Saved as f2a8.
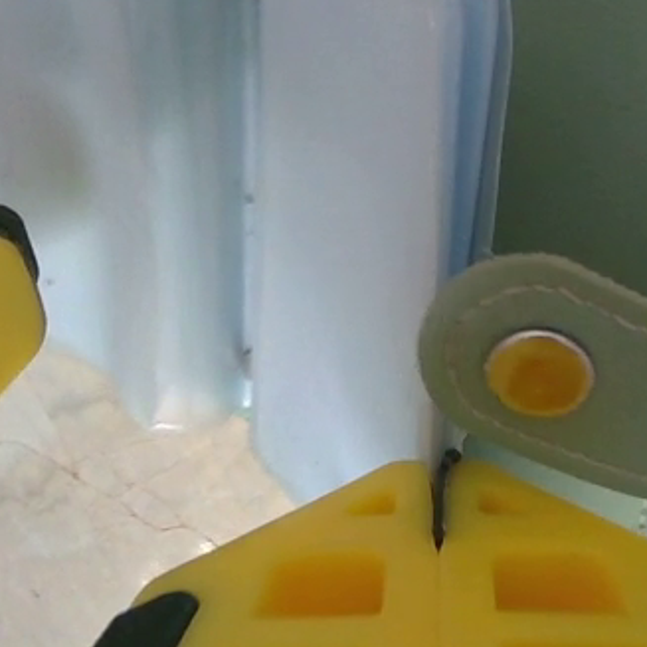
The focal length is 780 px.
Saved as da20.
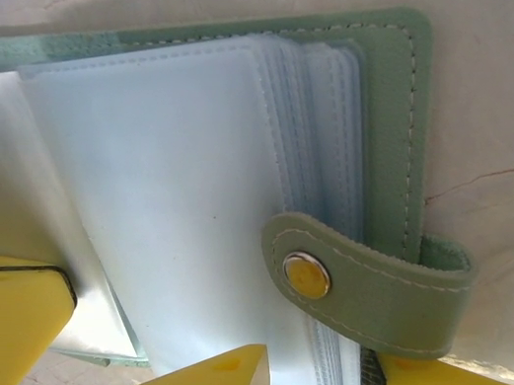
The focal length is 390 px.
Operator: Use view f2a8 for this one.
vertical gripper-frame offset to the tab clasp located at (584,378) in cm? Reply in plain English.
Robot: The tab clasp located at (584,378) is 2.5 centimetres up.
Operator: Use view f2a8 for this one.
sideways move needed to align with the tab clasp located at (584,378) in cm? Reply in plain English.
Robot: It's 1.4 centimetres right.
